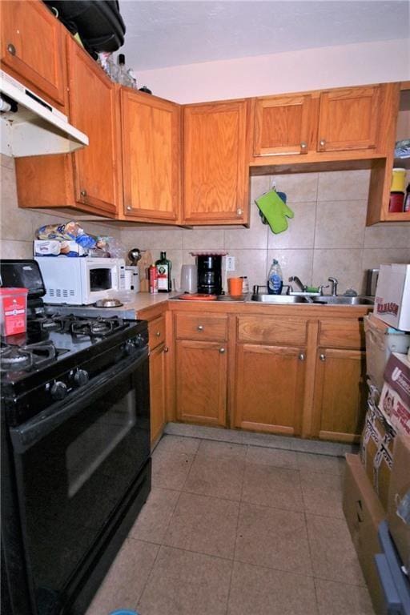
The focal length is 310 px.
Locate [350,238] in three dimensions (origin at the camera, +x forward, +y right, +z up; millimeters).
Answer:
(2059, 973, 464)

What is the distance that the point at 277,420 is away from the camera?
1.82 metres

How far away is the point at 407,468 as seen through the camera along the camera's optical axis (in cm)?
83

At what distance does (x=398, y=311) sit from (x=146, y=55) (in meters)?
2.14

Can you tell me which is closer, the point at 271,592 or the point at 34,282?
the point at 271,592

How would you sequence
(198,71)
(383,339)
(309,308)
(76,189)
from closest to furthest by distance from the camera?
(383,339)
(76,189)
(309,308)
(198,71)

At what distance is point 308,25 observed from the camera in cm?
170

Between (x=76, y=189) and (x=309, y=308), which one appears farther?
(x=309, y=308)

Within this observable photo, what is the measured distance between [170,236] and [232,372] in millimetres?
1126

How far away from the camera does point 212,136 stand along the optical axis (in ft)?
6.25

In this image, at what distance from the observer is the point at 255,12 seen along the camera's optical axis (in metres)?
1.60

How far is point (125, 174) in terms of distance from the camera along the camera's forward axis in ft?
5.77

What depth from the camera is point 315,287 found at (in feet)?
6.98

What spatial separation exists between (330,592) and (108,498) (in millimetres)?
825

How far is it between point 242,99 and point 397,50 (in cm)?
97

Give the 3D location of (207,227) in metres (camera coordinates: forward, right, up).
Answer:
(2.25, 0.01, 0.59)

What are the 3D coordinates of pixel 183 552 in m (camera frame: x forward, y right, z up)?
(1.19, -0.08, -0.95)

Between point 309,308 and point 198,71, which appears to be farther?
point 198,71

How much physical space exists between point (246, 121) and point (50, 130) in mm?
1127

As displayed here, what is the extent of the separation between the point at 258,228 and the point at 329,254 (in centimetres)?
52

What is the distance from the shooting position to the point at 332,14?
1.62 meters

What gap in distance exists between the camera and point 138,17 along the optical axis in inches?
64.0

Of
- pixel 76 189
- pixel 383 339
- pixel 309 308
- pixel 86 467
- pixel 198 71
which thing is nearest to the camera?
pixel 86 467
